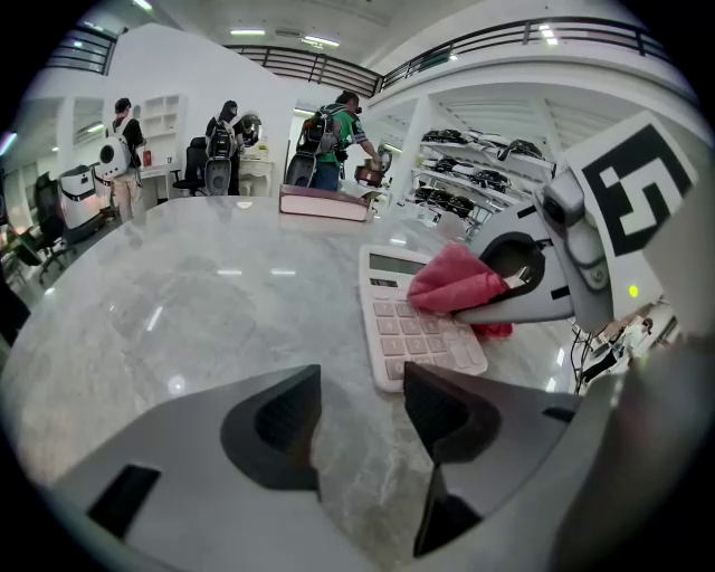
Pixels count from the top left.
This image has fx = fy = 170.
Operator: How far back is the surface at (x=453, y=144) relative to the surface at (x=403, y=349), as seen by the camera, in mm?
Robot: The additional distance from the camera to the surface at (x=453, y=144), beyond the surface at (x=403, y=349), is 1361 mm.
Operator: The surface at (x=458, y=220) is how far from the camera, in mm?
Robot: The surface at (x=458, y=220) has a depth from the camera of 1363 mm.
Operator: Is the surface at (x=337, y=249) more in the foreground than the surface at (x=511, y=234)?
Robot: no
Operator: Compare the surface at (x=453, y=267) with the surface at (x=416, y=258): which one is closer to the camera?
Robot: In the depth comparison of the surface at (x=453, y=267) and the surface at (x=416, y=258), the closer one is the surface at (x=453, y=267).
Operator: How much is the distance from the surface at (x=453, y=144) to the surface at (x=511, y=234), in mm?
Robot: The actual distance between the surface at (x=453, y=144) and the surface at (x=511, y=234) is close to 2325 mm.
